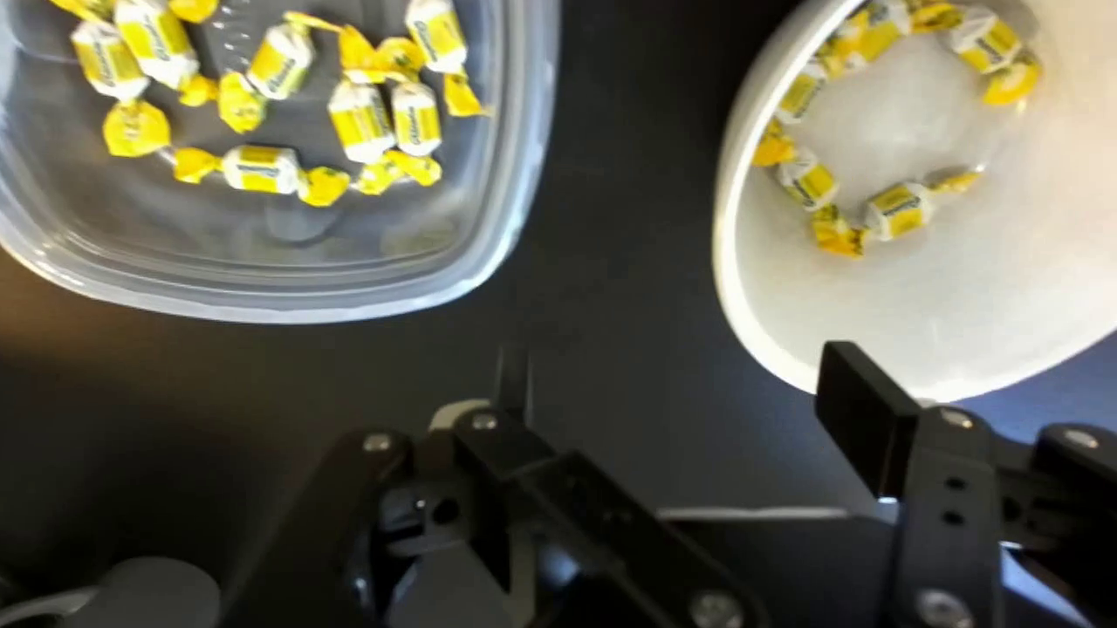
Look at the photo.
Operator: distance from camera to the white bowl, in cm?
Robot: I'd estimate 23 centimeters.
Operator: So how far away from us is the candy at (808, 181) in this picture, in cm?
Robot: 25 centimeters, roughly.
Operator: With the gripper opened to 4 centimeters, will the candy at (808, 181) fit between the fingers? (Y/N)
Robot: Y
